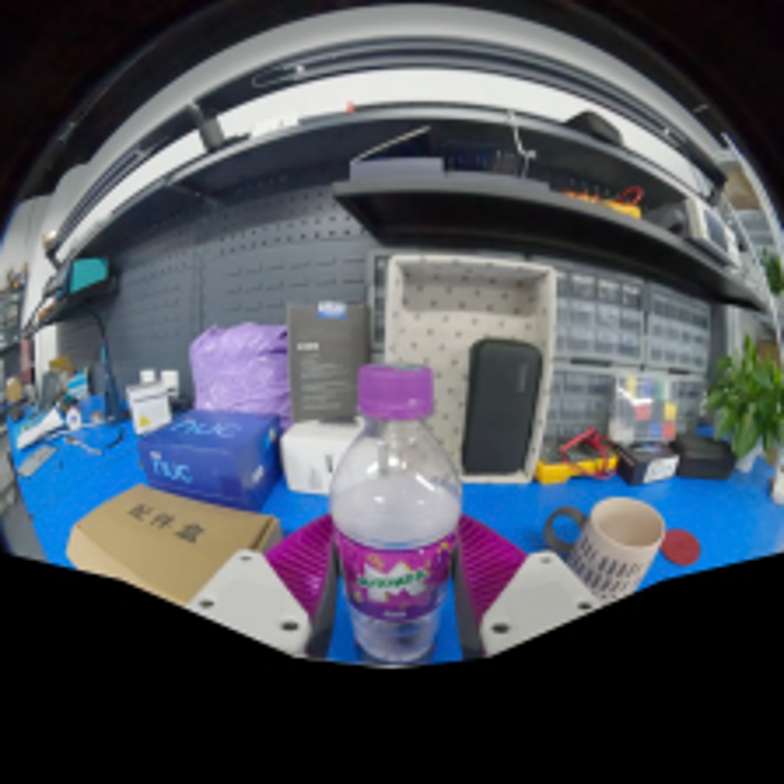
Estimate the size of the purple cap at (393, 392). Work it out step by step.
Real size ≈ 2.7 cm
Opposite edges: (358, 392), (432, 392)
Apparent size = 432 − 358 = 74 px
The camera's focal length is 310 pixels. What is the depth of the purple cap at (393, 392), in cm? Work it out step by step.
Depth = focal length × real size ÷ apparent size = 310 × 2.7 ÷ 74 = 11.3 cm
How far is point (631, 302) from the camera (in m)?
0.445
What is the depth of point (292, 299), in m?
0.700
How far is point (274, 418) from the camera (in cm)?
47.0
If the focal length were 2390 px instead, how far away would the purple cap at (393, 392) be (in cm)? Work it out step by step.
Depth = focal length × real size ÷ apparent size = 2390 × 2.7 ÷ 74 = 87.2 cm
